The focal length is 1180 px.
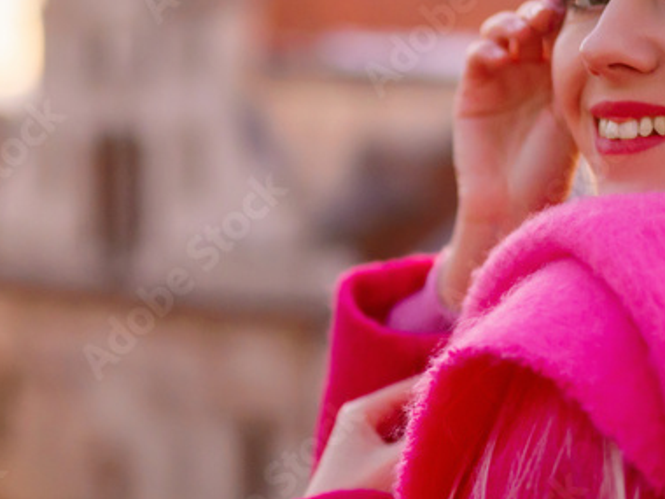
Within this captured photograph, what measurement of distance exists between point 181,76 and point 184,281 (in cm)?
271

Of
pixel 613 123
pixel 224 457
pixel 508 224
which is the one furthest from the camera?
pixel 224 457

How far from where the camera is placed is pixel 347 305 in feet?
5.95

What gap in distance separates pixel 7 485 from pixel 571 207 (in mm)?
17817

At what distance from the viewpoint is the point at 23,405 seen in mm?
17720

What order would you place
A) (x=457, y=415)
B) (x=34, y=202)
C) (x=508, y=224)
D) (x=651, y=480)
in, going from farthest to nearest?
(x=34, y=202) → (x=508, y=224) → (x=457, y=415) → (x=651, y=480)

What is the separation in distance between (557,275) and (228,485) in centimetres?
1391

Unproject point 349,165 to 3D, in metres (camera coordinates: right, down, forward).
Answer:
(0.22, -1.11, 15.72)

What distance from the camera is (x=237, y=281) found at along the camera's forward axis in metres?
14.7

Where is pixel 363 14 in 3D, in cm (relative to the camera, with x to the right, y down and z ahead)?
(43, -330, 1671)

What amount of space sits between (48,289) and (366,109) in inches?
215

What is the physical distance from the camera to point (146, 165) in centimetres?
1621

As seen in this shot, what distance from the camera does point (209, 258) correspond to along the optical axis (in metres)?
15.1

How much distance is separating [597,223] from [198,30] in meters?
14.7

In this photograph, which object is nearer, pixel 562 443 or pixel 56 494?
pixel 562 443

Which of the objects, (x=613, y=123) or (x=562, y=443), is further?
(x=613, y=123)

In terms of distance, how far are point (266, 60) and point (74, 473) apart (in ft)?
21.3

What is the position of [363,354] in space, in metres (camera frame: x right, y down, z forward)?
(0.05, 0.16, 1.75)

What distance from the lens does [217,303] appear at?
1473 centimetres

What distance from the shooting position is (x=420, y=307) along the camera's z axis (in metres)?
1.83

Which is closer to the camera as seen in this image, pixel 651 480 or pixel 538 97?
pixel 651 480

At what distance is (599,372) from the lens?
102 centimetres

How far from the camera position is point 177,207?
15.8 meters
